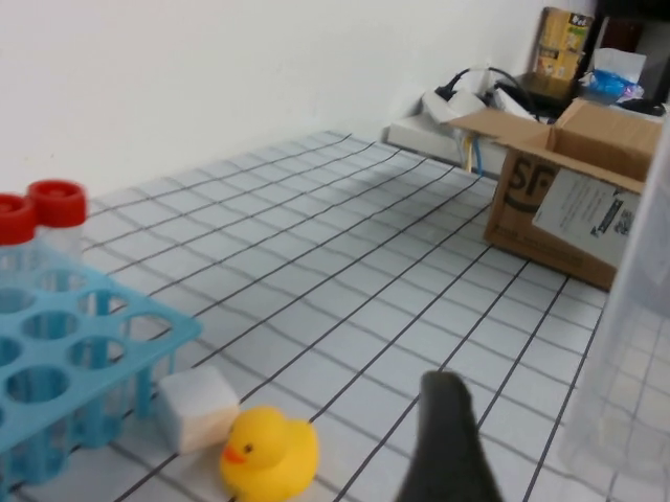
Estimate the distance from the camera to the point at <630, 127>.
776 mm
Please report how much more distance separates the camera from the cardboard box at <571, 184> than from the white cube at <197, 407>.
264 mm
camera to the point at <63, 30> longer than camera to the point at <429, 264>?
no
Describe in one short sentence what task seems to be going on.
A gripper seems to be working with small objects on a tabletop.
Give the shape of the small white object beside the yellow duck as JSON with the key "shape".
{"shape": "cube"}
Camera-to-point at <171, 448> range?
324 mm
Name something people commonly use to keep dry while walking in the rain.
An umbrella
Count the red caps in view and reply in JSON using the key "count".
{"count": 2}
